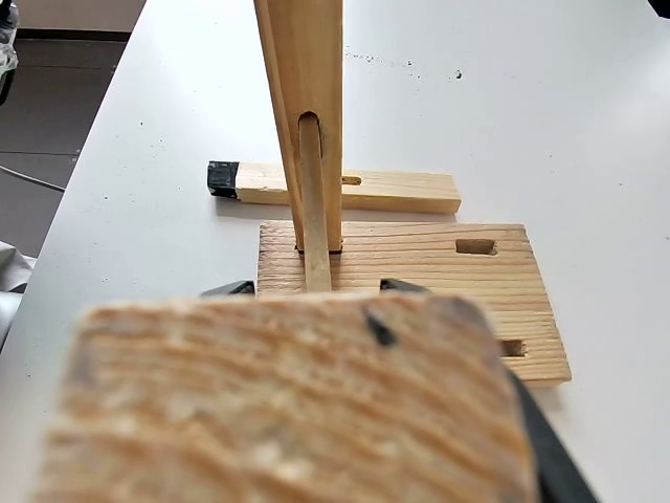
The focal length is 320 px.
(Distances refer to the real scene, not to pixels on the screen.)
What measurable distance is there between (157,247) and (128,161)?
10.4cm

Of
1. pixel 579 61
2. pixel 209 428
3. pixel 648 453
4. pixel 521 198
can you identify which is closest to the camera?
pixel 209 428

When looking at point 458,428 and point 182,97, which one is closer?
point 458,428

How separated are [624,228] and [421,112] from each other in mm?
236

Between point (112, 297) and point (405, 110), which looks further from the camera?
point (405, 110)

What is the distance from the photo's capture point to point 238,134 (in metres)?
0.334

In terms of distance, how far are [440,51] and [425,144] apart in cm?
16.0

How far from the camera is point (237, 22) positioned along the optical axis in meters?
0.409

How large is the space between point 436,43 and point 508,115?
0.142 metres

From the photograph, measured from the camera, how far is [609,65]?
41.3 centimetres

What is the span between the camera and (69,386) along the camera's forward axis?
5.4 centimetres

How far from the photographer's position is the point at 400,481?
51 mm

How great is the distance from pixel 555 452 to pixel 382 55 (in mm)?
458

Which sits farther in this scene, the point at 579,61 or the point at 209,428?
the point at 579,61

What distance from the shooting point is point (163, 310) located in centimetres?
6.0

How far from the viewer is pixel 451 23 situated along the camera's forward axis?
1.415ft

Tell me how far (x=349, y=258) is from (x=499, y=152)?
8.91 inches

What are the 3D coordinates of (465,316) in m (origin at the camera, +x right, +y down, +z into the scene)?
(0.027, 0.009, 0.062)

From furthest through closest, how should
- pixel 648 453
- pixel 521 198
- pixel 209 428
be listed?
pixel 521 198
pixel 648 453
pixel 209 428

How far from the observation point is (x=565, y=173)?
0.336 m

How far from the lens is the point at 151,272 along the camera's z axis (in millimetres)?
267

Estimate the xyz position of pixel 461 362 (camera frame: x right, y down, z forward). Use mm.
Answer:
(25, 17, 58)

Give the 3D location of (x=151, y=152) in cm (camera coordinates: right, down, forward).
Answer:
(-17.3, -11.7, 31.8)
